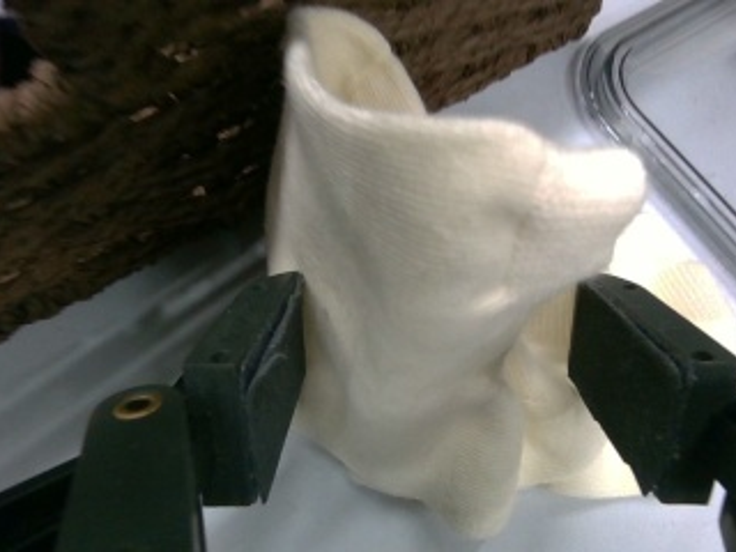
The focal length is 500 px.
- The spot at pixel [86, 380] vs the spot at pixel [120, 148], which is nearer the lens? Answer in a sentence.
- Between the spot at pixel [86, 380] and the spot at pixel [120, 148], the one closer to the camera is the spot at pixel [120, 148].
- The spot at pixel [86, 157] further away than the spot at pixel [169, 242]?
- No
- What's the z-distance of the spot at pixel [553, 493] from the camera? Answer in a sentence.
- In camera coordinates, the spot at pixel [553, 493] has a depth of 10.2cm.
